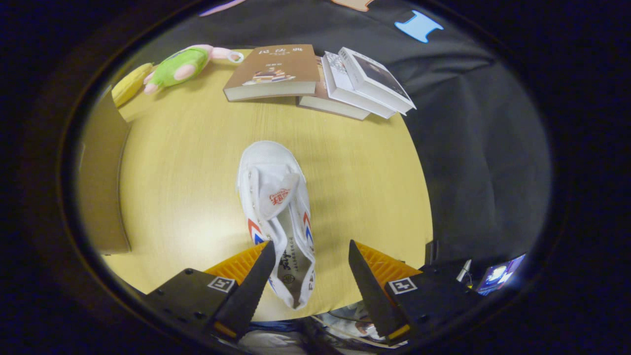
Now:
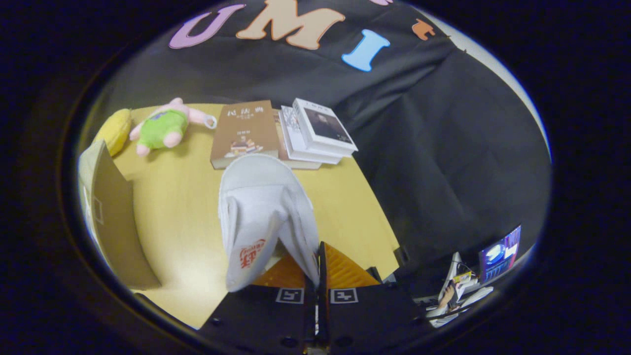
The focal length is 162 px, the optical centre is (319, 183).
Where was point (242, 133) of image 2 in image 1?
[272, 65]
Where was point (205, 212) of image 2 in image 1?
[199, 153]
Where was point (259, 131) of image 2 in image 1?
[293, 66]
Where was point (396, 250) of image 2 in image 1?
[428, 243]
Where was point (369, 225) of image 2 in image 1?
[410, 205]
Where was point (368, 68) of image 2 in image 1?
[424, 40]
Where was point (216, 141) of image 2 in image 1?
[237, 72]
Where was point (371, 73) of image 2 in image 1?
[427, 45]
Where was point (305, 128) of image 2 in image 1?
[354, 70]
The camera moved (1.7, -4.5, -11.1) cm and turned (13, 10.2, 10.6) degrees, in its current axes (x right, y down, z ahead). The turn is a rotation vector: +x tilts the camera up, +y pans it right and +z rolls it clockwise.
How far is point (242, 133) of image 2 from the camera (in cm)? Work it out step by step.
Same point in image 1: (272, 65)
Lens distortion: too large to triangulate
Depth ≈ 37.4 cm
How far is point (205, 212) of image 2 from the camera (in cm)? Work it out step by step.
Same point in image 1: (199, 153)
Lens distortion: too large to triangulate
Depth ≈ 27.6 cm
